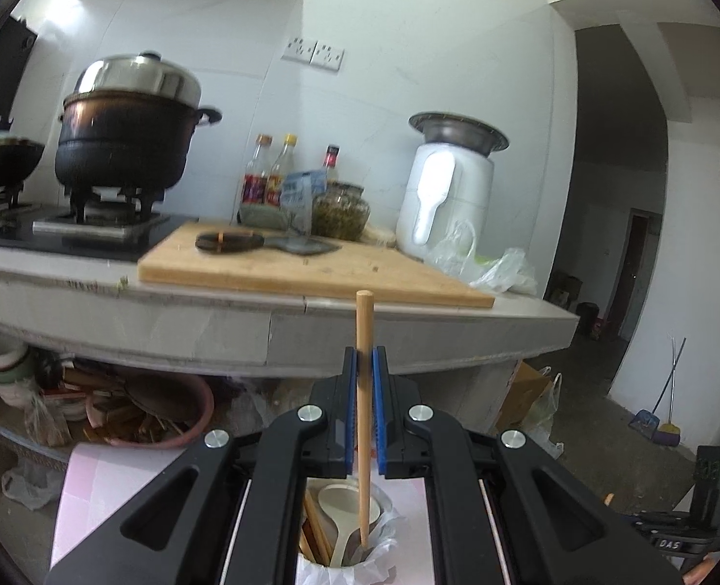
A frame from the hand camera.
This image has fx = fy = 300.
concrete worktop pixel - (x=411, y=314)
direct distance the spot at pixel (x=315, y=320)–the spot at pixel (x=200, y=206) - 0.601 m
deeper of the spot at pixel (x=188, y=400) and the spot at pixel (x=509, y=421) - the spot at pixel (x=509, y=421)
the white spoon distance from viewpoint - 0.217 m
